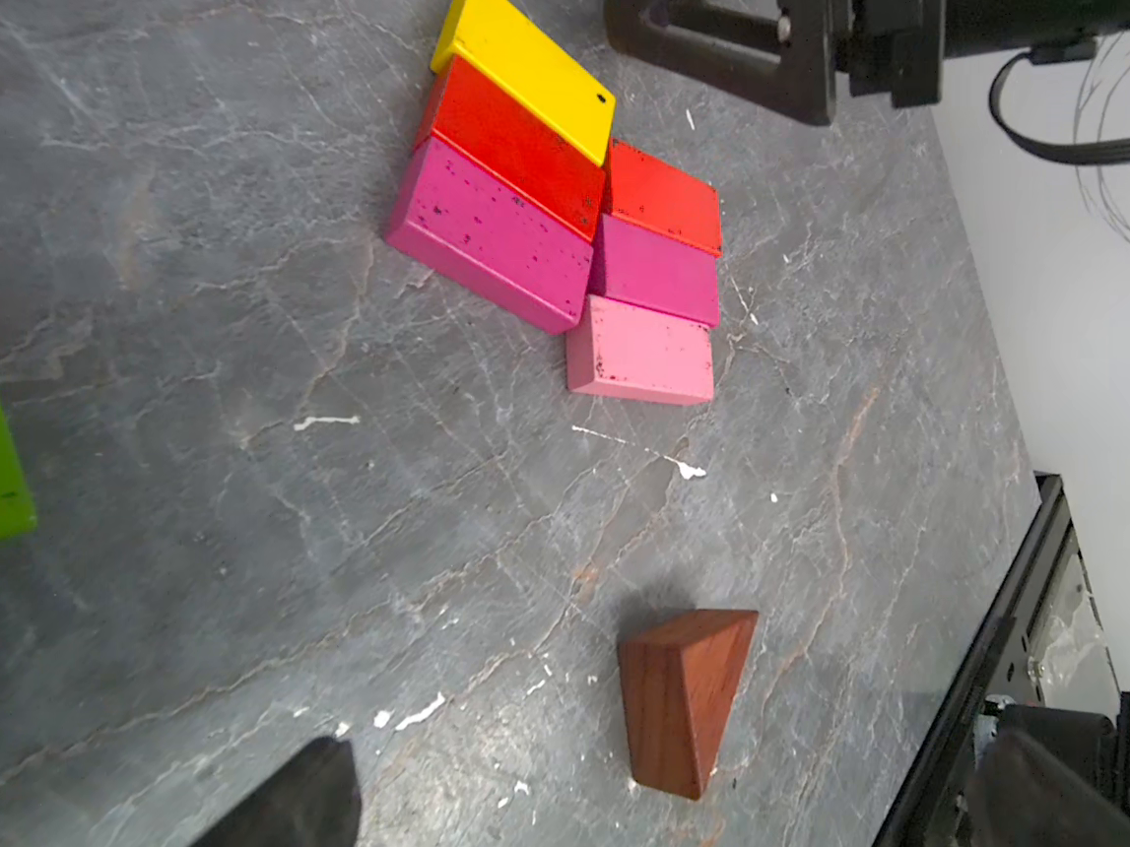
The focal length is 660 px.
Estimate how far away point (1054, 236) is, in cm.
56.4
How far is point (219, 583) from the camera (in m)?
0.14
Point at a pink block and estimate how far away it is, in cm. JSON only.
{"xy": [640, 353], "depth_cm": 23.1}
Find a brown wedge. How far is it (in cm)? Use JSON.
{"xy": [684, 697], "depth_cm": 19.9}
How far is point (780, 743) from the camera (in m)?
0.27
